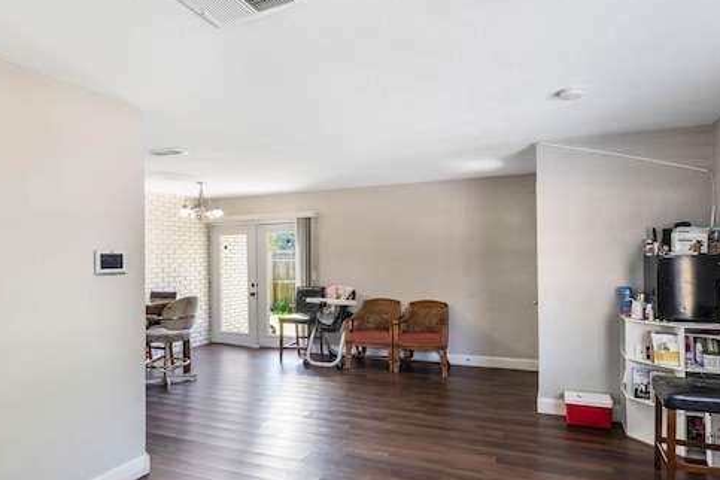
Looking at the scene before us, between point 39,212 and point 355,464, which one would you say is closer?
point 39,212

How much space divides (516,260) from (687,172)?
7.85 feet

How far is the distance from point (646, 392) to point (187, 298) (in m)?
4.68

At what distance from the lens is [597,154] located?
4045 mm

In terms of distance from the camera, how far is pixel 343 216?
692 cm

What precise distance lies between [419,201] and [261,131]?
319cm

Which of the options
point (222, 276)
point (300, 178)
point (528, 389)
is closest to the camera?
point (528, 389)

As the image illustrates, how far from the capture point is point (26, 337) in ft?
7.64

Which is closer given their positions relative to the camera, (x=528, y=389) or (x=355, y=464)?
(x=355, y=464)

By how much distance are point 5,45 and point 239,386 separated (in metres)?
3.87

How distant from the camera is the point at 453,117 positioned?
345 centimetres

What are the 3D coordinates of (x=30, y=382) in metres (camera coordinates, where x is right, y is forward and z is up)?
(-1.76, 2.34, -0.76)

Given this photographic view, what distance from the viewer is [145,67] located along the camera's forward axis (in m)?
2.46

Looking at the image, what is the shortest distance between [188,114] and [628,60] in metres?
2.76

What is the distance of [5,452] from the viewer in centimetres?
220

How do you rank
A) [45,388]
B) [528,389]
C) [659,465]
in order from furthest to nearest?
[528,389]
[659,465]
[45,388]

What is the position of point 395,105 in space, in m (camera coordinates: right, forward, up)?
(0.24, 3.17, 0.92)

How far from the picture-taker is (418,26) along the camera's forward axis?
2120 millimetres

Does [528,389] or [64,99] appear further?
[528,389]

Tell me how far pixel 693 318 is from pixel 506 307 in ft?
9.03

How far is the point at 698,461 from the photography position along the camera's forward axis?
319 cm

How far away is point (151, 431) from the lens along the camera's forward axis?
3660 mm

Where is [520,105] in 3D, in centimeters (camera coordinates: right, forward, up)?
(109, 321, 92)
